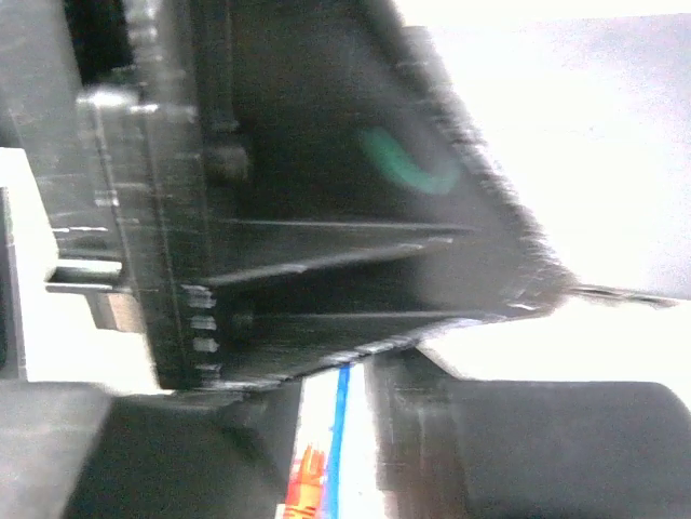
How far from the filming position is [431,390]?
73 mm

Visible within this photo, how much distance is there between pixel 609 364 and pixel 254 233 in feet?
0.47

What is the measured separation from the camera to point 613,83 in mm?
168

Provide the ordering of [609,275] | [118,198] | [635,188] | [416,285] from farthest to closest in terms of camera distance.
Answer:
[635,188] → [609,275] → [416,285] → [118,198]

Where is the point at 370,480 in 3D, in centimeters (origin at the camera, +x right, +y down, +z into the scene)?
(0.7, 9.0, 17.0)

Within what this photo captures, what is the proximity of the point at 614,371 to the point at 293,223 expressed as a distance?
0.459 feet

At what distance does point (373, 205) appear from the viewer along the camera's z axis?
6.9cm

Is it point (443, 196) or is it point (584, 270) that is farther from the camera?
point (584, 270)

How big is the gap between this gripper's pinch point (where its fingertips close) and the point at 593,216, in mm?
103

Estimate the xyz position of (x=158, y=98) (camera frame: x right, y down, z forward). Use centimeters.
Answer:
(-2.1, -1.7, 4.6)

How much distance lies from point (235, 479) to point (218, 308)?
1.17 inches

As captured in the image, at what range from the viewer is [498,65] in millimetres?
185

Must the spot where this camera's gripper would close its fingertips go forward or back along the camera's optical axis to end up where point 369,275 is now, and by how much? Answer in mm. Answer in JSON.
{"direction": "back", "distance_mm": 74}

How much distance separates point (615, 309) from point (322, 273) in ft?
0.43

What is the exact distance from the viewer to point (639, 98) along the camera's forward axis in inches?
6.47

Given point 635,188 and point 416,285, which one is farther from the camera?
point 635,188

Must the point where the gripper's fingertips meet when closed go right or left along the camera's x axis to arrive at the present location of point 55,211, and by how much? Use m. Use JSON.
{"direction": "left", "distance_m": 0.037}

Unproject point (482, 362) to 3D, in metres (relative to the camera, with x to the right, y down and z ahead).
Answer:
(0.050, 0.041, 0.165)

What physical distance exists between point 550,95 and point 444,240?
0.14 meters

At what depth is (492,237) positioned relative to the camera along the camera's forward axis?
76mm

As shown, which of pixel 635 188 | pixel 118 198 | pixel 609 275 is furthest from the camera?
pixel 635 188

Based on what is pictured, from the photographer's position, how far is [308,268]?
0.07 m

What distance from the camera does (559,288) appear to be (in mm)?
89

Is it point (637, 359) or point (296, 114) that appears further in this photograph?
point (637, 359)

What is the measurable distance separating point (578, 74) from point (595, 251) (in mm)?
81

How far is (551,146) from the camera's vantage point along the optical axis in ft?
0.56

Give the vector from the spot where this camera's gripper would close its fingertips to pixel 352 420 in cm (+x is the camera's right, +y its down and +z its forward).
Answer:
(0.5, 5.0, 2.8)
